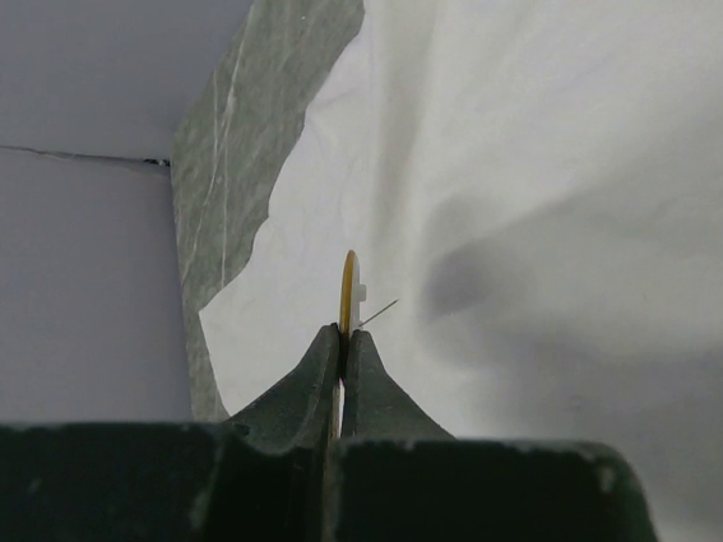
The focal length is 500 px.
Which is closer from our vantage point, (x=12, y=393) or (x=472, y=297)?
(x=472, y=297)

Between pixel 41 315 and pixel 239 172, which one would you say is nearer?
pixel 239 172

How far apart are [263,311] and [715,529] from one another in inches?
9.35

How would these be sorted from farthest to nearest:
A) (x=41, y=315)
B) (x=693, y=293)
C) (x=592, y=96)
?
(x=41, y=315)
(x=592, y=96)
(x=693, y=293)

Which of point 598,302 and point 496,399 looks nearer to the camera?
point 598,302

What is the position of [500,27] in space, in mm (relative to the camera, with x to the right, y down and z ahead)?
(48, -83, 170)

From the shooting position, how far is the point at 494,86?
0.566ft

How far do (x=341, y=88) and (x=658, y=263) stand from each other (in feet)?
0.529

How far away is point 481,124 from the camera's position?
176 mm

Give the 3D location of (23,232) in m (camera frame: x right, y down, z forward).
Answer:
(-0.276, -0.031, 0.410)

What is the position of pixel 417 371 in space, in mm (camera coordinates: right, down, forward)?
(22, 40, 199)

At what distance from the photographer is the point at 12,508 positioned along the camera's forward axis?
31 millimetres

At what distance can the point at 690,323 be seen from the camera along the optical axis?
12.1 centimetres

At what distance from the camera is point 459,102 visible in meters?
0.185

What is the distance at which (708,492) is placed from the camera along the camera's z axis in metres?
0.117

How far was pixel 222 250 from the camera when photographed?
1.182 ft

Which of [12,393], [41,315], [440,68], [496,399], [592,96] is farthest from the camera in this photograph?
[41,315]

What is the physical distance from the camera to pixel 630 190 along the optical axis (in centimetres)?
13.5

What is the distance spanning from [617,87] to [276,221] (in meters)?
0.189

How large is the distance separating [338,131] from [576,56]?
0.379ft

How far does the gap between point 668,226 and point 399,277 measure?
10.4 centimetres

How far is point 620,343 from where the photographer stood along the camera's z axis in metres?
0.135

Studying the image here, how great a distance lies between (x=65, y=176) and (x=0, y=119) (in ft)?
0.202
